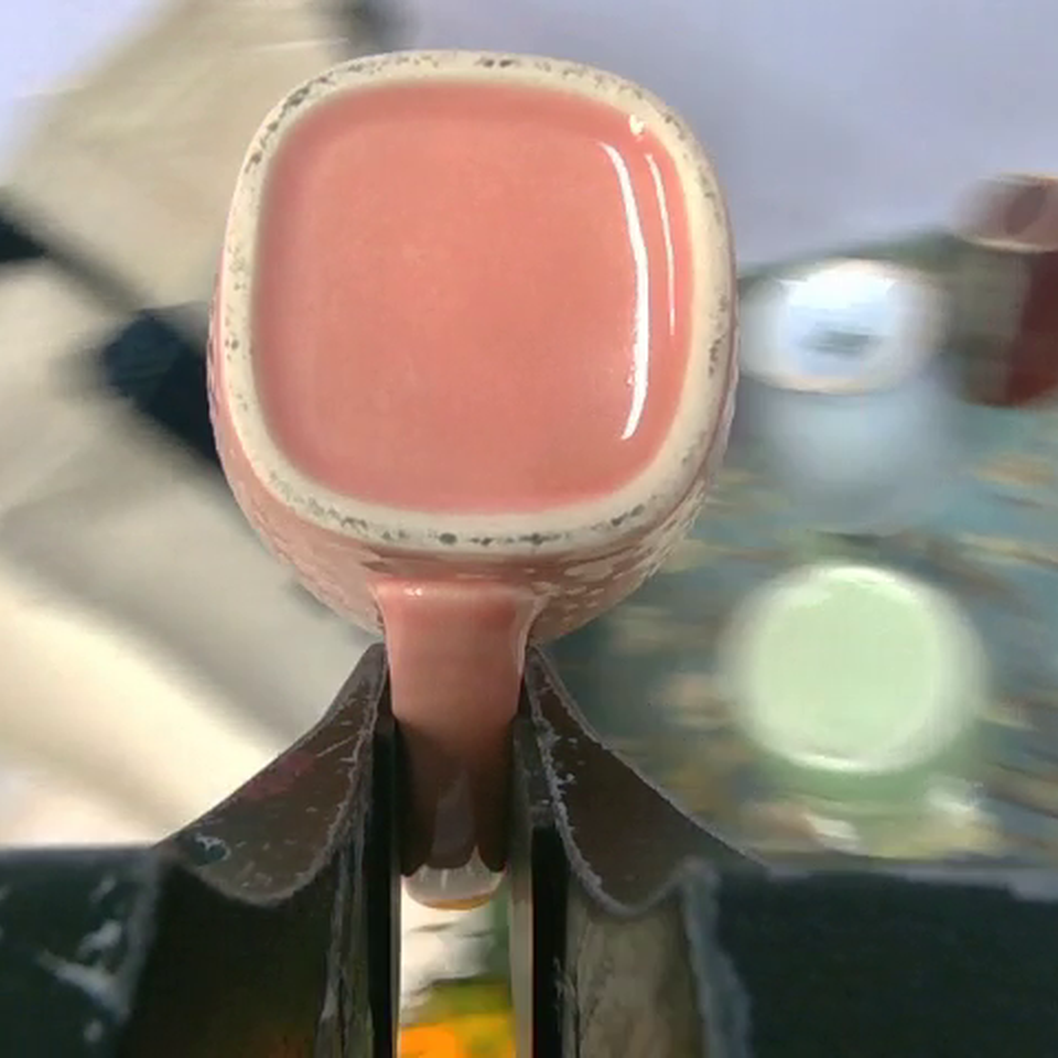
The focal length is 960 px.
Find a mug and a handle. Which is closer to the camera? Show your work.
Mug: pixel (1023, 276), depth ≈ 37.0 cm
Handle: pixel (459, 622), depth ≈ 9.6 cm
Depths: 9.6 < 37.0
Closer: handle
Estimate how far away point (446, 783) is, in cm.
10.5
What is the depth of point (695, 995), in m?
0.032
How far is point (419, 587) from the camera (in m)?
0.092
